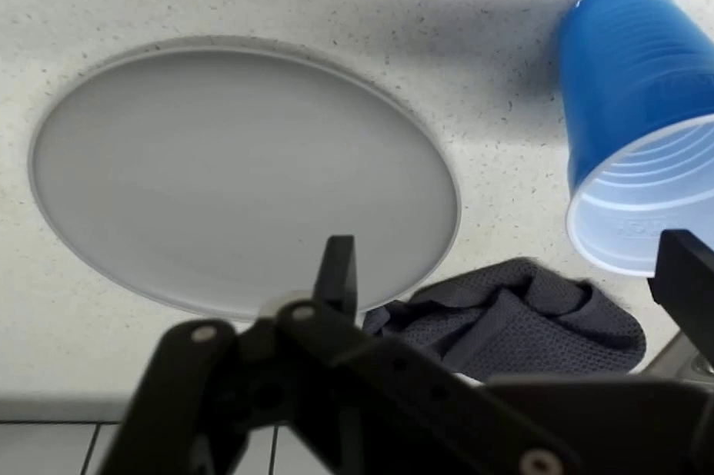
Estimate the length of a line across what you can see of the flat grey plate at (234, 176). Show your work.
Actual size ≈ 26.4 cm
Opposite edges: (28, 179), (455, 179)
Size in the image = 455 - 28 = 427 px
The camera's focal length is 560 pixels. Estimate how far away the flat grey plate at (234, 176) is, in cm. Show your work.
Depth = focal length × actual size / size in the image = 560 × 26.4 / 427 = 34.6 cm
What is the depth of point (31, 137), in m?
0.326
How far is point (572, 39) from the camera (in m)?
0.257
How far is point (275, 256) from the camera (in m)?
0.413
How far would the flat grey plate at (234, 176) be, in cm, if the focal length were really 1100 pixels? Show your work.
Depth = focal length × actual size / size in the image = 1100 × 26.4 / 427 = 68.0 cm
